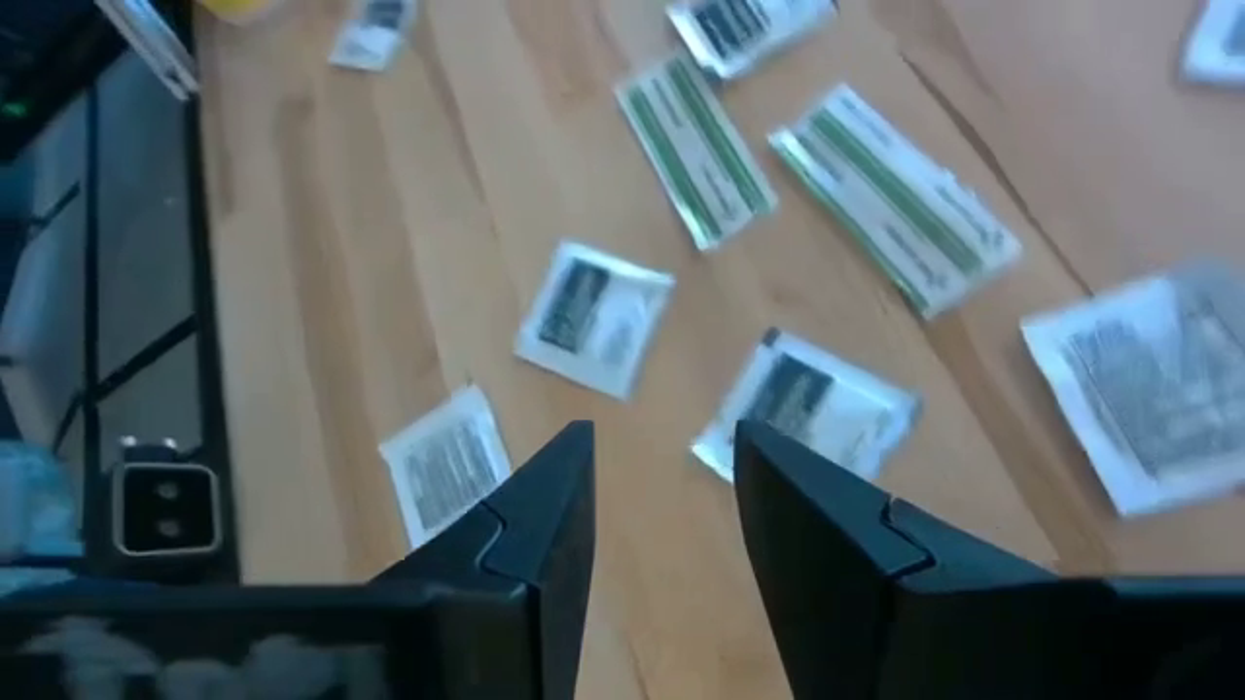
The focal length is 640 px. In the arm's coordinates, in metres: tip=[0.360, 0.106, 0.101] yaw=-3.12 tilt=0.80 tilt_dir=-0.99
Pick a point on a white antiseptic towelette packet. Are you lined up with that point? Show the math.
White antiseptic towelette packet: pixel (827, 405)
Going straight down, the gripper lands at: (818, 491)
Gap right in the picture ≈ 0.006 m
Gap up in the picture ≈ 0.027 m
Picture right, in the arm's axes = (cos(yaw), sin(yaw)) = (cos(-3.12), sin(-3.12)) = (-1.000, -0.022)
Picture up, in the arm's axes = (-sin(yaw), cos(yaw)) = (0.022, -1.000)
Move = gap right · picture right + gap up · picture up = 0.006 · (-1.000, -0.022) + 0.027 · (0.022, -1.000) = (-0.005, -0.027) m
New position = tip + move = (0.360, 0.106) + (-0.005, -0.027) = (0.355, 0.079) m
Distance to move = √((-0.005)² + (-0.027)²) = 0.027 m
Lined up (within 0.02 m)? 0.027 ≥ 0.02, so no
